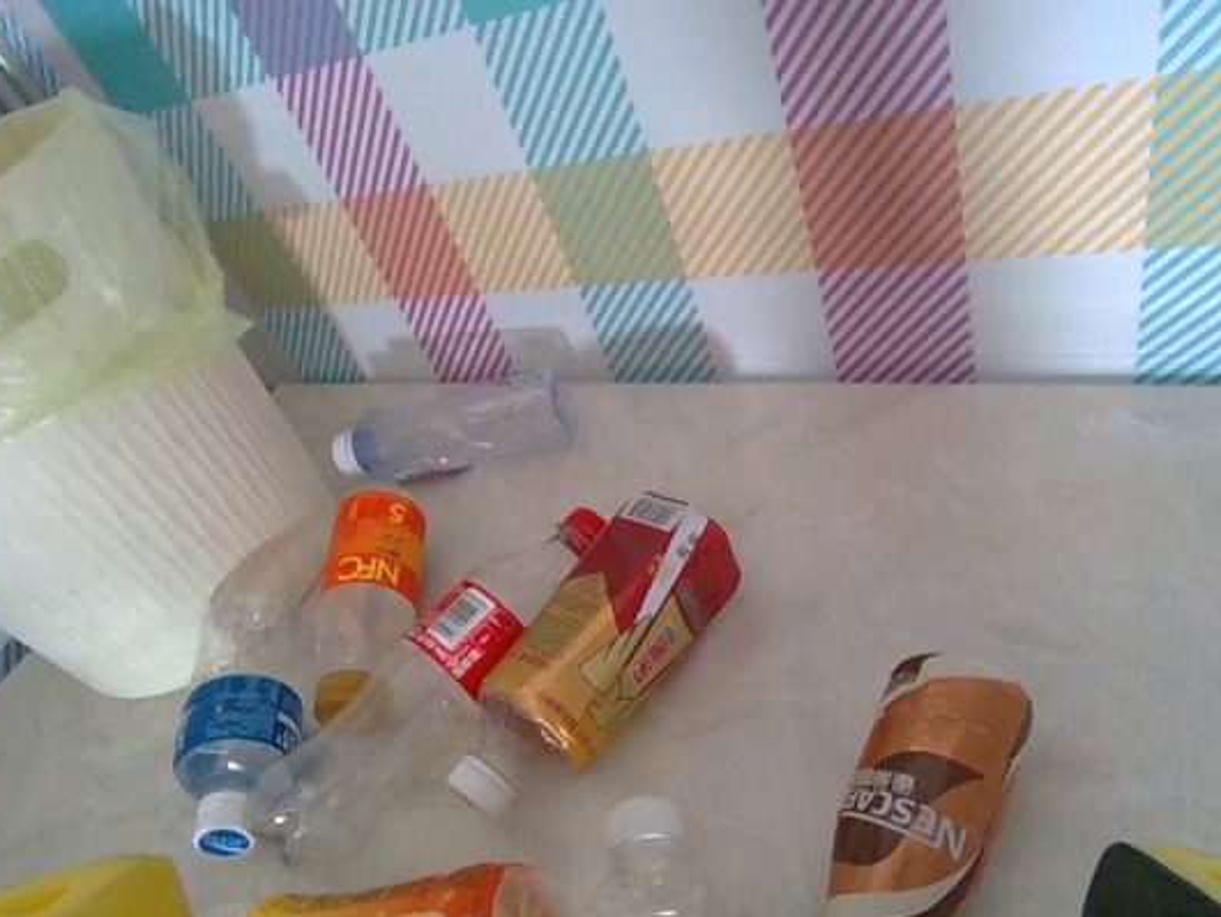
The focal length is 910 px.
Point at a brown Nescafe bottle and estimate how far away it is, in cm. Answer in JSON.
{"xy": [934, 777], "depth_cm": 33.0}
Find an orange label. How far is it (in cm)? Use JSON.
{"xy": [381, 531], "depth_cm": 55.5}
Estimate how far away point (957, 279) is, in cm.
51.7
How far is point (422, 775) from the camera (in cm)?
48.2
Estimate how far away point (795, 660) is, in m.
0.457
